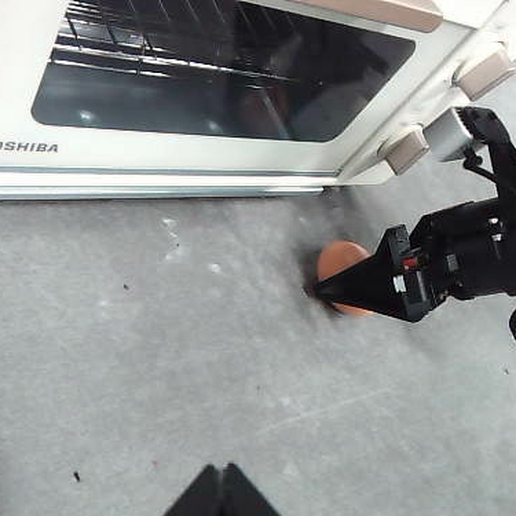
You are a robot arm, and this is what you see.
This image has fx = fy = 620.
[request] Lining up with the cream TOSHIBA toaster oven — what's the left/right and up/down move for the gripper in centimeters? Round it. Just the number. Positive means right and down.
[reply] (-9, -7)
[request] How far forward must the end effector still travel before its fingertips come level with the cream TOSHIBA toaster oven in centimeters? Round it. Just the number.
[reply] 21
